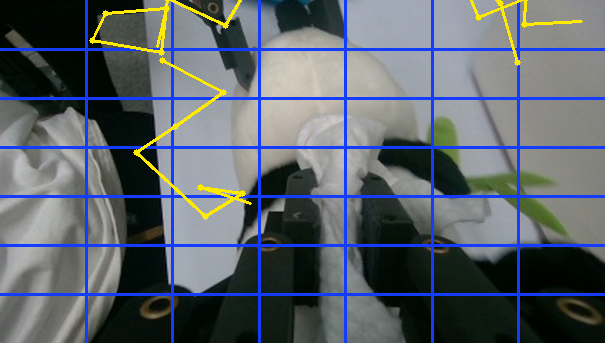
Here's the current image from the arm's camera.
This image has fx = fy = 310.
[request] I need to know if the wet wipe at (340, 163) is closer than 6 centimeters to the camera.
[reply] No.
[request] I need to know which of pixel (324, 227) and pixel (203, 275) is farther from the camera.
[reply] pixel (203, 275)
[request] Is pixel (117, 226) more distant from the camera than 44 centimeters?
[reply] No.
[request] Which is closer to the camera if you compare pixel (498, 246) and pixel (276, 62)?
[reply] pixel (276, 62)
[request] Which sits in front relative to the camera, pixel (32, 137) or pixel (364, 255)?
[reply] pixel (364, 255)
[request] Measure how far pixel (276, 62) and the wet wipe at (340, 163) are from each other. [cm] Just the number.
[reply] 8.1
